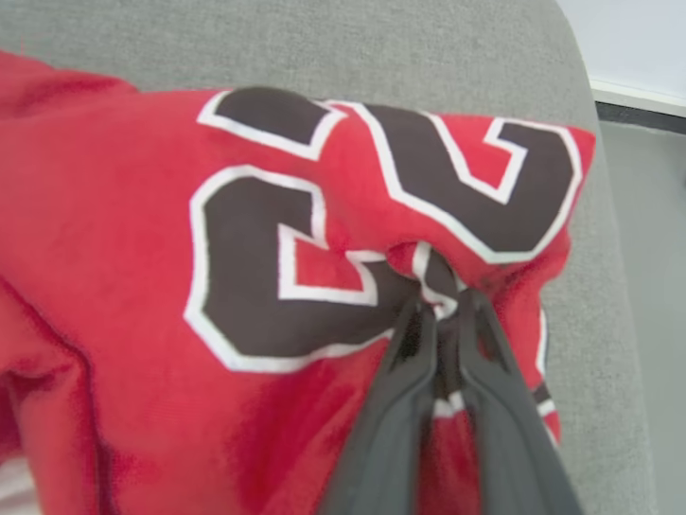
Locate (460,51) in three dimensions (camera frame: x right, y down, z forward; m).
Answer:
(0.057, -0.102, 0.224)

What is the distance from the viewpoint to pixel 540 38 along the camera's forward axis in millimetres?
246

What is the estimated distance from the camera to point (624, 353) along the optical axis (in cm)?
16.0

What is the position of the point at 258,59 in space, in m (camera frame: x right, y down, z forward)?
(-0.033, -0.080, 0.199)

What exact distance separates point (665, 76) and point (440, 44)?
0.537 m

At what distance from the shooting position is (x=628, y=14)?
48.2cm

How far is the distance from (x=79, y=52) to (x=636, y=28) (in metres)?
0.574

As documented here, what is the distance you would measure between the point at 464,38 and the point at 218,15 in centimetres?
11.3

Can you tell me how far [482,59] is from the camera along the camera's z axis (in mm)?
226

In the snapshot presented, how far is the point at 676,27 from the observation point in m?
0.488

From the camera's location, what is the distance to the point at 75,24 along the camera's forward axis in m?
0.190

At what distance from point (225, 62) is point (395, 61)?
2.83 inches

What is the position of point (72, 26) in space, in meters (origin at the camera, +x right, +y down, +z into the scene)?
(-0.097, -0.084, 0.190)

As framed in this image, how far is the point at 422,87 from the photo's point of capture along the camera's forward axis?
21.1 centimetres

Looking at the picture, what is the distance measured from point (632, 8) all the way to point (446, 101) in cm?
43.8

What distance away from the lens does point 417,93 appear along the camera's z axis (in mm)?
209

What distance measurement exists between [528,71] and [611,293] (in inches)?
5.14

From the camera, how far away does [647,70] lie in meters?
0.555
